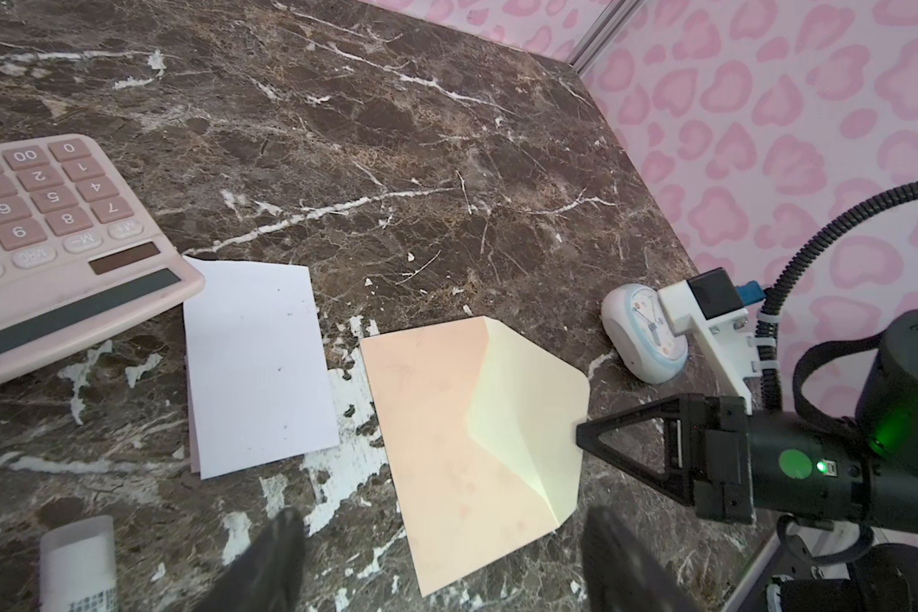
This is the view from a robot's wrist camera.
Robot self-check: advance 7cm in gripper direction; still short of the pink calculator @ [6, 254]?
yes

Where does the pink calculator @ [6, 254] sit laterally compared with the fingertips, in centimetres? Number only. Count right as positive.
-22.0

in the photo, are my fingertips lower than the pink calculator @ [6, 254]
yes

